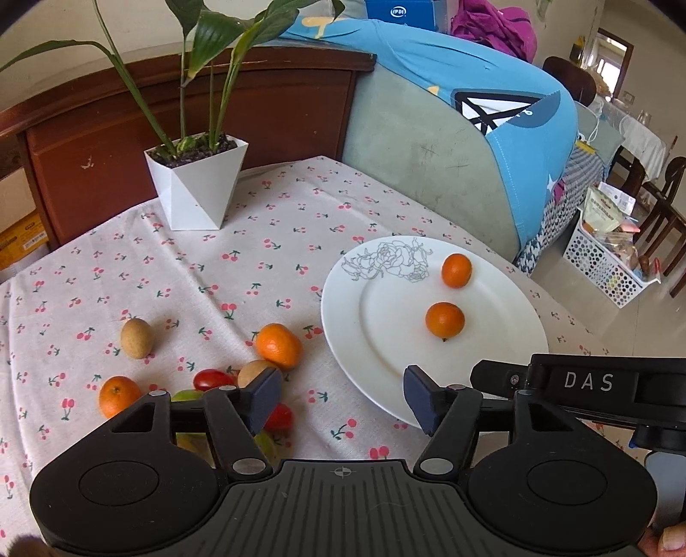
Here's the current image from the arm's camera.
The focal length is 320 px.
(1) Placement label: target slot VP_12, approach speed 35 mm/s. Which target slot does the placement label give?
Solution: VP_12
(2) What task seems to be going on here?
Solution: Someone seems to be using a hand-held gripper to sort small orange items onto a plate.
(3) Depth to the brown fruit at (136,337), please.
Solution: ~18.6 cm
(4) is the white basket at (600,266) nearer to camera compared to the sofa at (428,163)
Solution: nope
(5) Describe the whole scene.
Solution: A black gripper is held over a table covered with a patterned cloth, where there is a white plate, a potted plant and a number of small round fruit-like items. Behind the table are a brown wooden piece of furniture and a pale sofa-like seat with a blue cloth draped over it. On the right, a white basket full of items sits on the floor, with chairs further back.
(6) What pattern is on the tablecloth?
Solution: Small red cherries on a pale background
